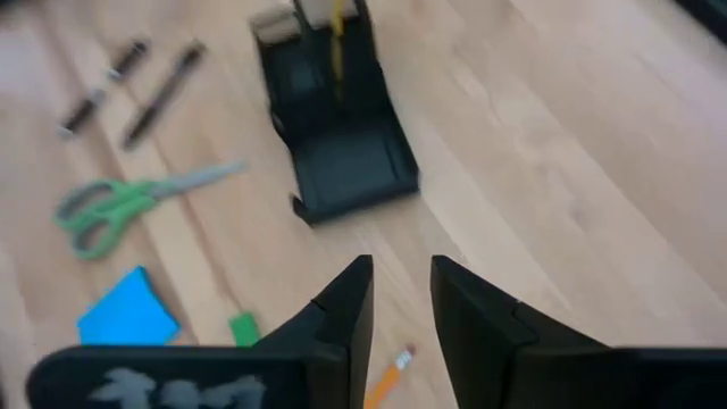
Q1. At what distance from the camera does point (83, 157) appear? (in centimeters) Reply in plain English.
A1. The range from the camera to point (83, 157) is 38.3 centimeters.

Q2. For this image, is the camera closer to point (76, 308) or not, when compared with point (609, 323)? Write 1 for yes and 0 for no.
A2. 0

Q3. How much distance lies between point (631, 39) and point (609, 323), point to point? (in centimeters) Reply in plain English.
A3. The distance from point (631, 39) to point (609, 323) is 25.7 centimeters.

Q4. Could you estimate how far point (588, 110) is from the camera? (in centimeters) Reply in plain English.
A4. In this image, the depth of point (588, 110) is roughly 32.6 centimeters.

Q5. Need depth of point (489, 51) from the camera. (in centimeters) Reply in plain English.
A5. Measured from the camera, point (489, 51) is 35.2 centimeters away.

